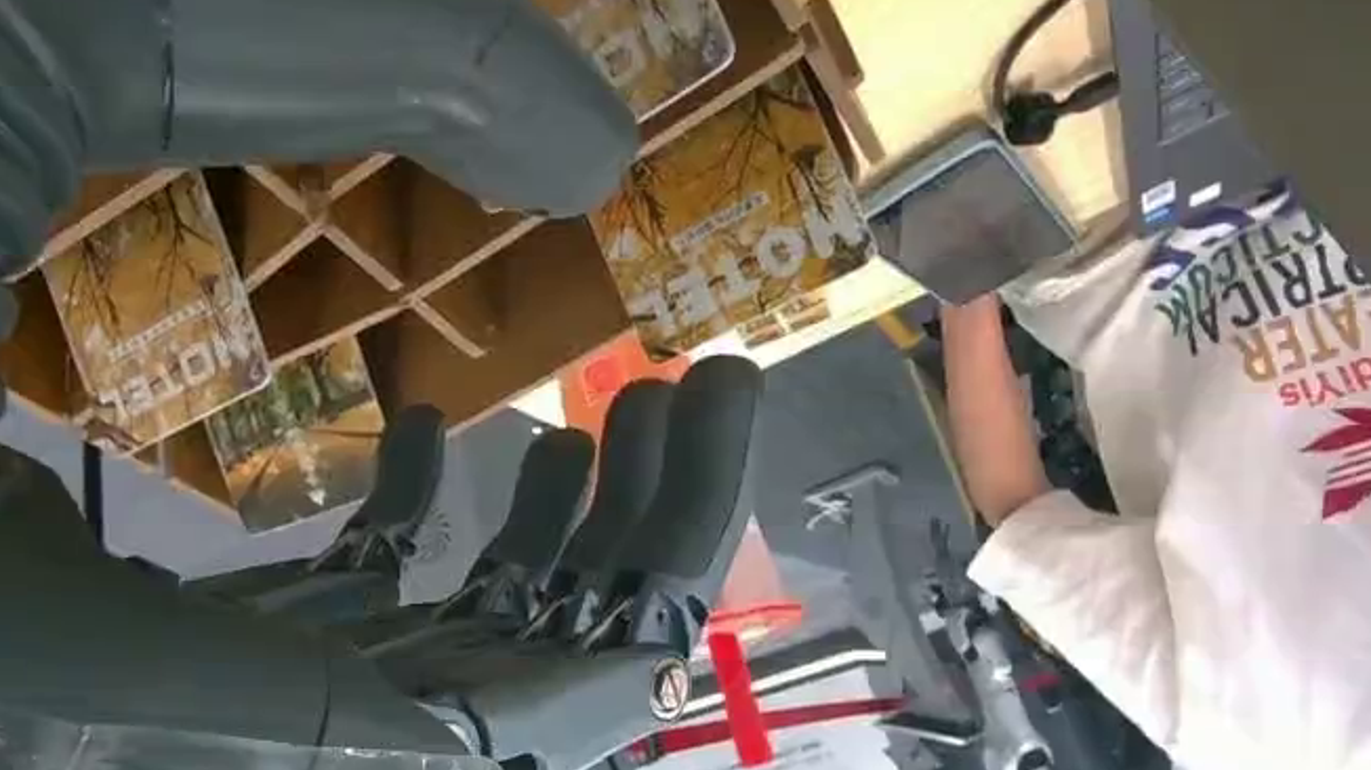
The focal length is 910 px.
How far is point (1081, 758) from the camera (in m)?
1.682
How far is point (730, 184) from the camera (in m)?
0.196
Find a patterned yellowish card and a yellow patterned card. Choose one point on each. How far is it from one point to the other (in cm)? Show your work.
Patterned yellowish card: at (148, 289), depth ≈ 21.3 cm
Yellow patterned card: at (730, 230), depth ≈ 19.6 cm
Difference in the image plane ≈ 13.5 cm
Depth difference = 21.3 - 19.6 = 1.7 cm
Distance = sqrt(difference in the image plane^2 + depth difference^2) = sqrt(13.5^2 + 1.7^2) = 13.6 cm
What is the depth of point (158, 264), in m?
0.211
